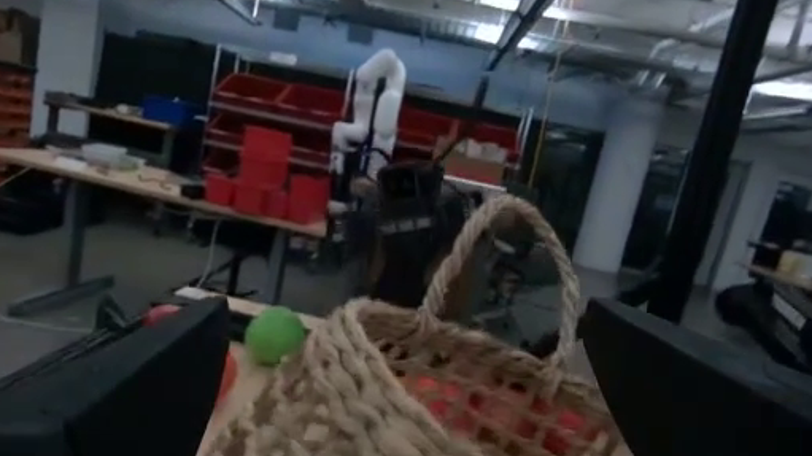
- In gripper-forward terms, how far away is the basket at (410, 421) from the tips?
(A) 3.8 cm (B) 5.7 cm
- (B)
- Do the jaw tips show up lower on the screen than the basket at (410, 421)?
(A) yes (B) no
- (B)
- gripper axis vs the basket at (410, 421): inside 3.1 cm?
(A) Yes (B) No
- (B)
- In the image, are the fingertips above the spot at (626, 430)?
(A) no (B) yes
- (B)
